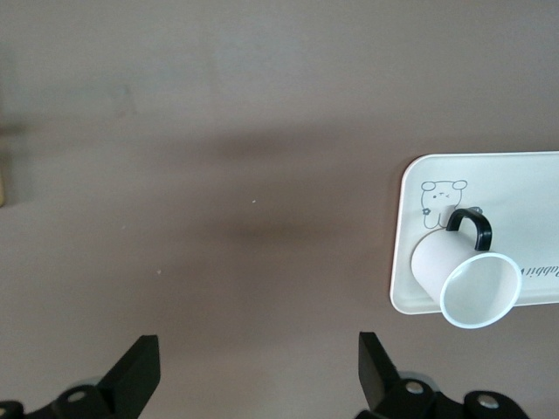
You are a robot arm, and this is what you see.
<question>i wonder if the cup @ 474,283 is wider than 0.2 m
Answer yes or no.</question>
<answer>No.</answer>
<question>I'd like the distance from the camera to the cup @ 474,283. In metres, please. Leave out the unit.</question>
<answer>0.426</answer>
